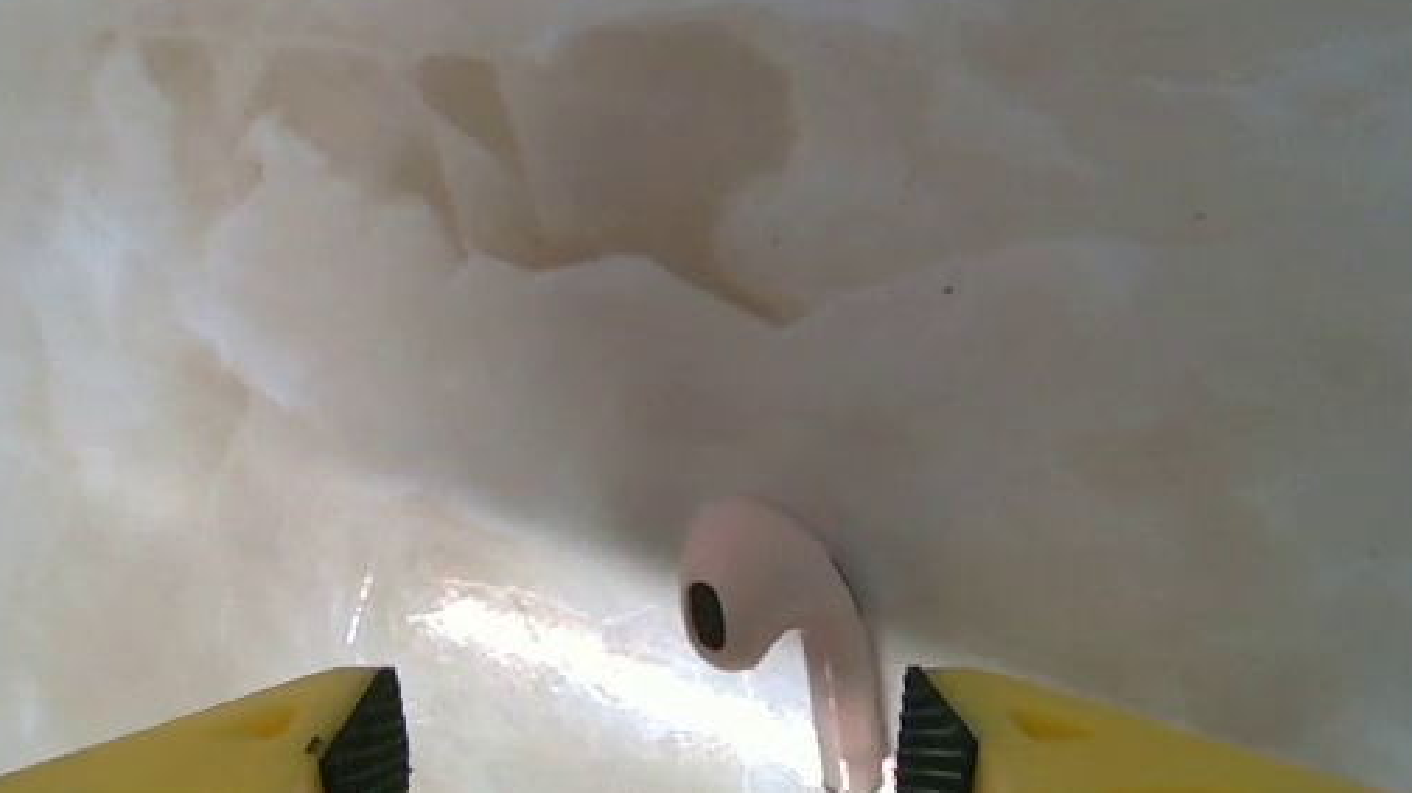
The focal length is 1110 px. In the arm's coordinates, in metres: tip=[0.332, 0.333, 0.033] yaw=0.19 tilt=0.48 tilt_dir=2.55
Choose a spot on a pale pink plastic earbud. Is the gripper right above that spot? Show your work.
Pale pink plastic earbud: at (755, 581)
Where the gripper would land: (726, 624)
Error right in the image ≈ 0.003 m
Error up in the image ≈ 0.005 m
Image right, in the arm's axes = (cos(yaw), sin(yaw)) = (cos(0.19), sin(0.19)) = (0.982, 0.189)
Image up, in the arm's axes = (-sin(yaw), cos(yaw)) = (-0.189, 0.982)
Move = error right × image right + error up × image up = 0.003 × (0.982, 0.189) + 0.005 × (-0.189, 0.982) = (0.002, 0.005) m
New position = tip + move = (0.332, 0.333) + (0.002, 0.005) = (0.334, 0.338) m
Length of the move = √(0.002² + 0.005²) = 0.005 m
Lined up (within 0.02 m)? 0.005 < 0.02, so yes
